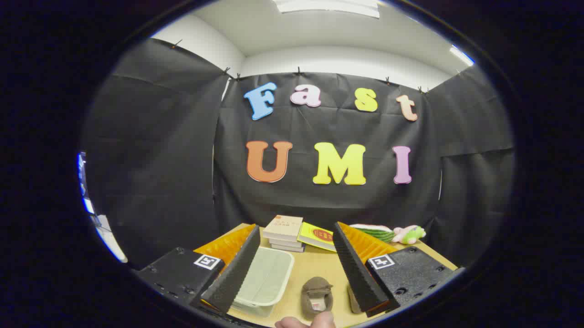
**Question:** Next, the distance between the yellow book @ [318, 236] and the wooden table @ [319, 264]. Roughly is fine.
**Answer:** 166 mm

**Question:** Is it the wooden table @ [319, 264] or point [226, 132] that's closer to the camera?
**Answer:** the wooden table @ [319, 264]

**Question:** For this image, determine the depth of point [371, 202]. Roughly is fine.
**Answer:** 894 mm

